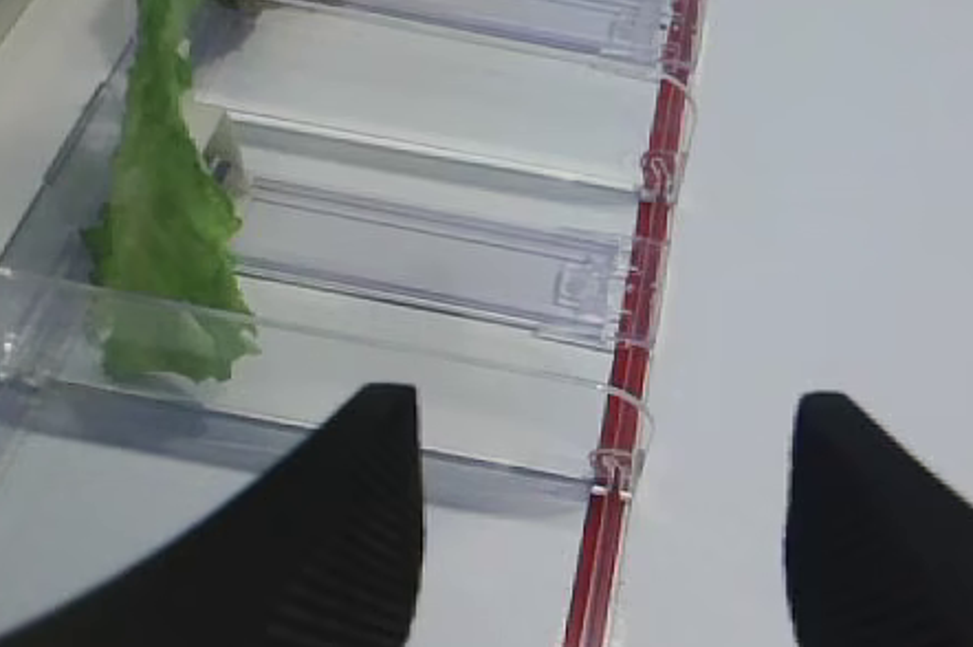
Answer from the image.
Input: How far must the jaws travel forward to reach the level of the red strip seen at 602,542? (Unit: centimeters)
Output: Around 13.2 cm
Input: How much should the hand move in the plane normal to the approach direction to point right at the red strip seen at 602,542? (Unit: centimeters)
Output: 0.4 cm left, then 11.8 cm down
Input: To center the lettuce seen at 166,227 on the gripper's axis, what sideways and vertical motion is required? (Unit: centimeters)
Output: 10.7 cm left, then 2.8 cm down
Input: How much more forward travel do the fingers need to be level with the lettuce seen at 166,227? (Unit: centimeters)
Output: Around 13.5 cm
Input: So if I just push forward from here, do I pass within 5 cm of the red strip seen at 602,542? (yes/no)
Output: No
